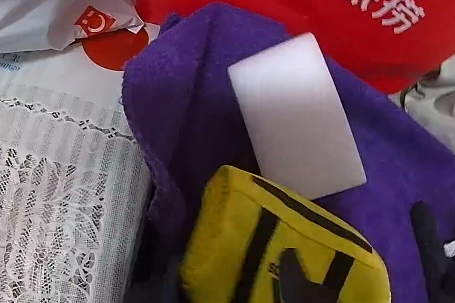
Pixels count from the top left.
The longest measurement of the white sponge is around 80 mm.
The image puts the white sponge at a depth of 156 mm.
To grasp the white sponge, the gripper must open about 49 mm.
